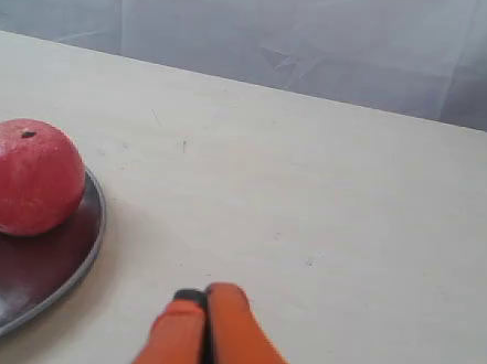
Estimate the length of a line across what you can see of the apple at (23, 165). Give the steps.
Physical size ~ 8.0 cm
Edge pixels: (23, 119), (23, 235)
Apparent size = 235 - 119 = 116 px
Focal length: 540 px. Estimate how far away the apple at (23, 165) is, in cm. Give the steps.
Depth = focal length * physical size / apparent size = 540 * 8.0 / 116 = 37.2 cm
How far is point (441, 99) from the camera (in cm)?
73.9
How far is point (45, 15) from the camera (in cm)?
83.4
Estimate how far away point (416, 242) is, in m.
0.45
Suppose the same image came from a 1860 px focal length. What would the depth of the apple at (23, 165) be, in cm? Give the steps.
Depth = focal length * physical size / apparent size = 1860 * 8.0 / 116 = 128.3 cm
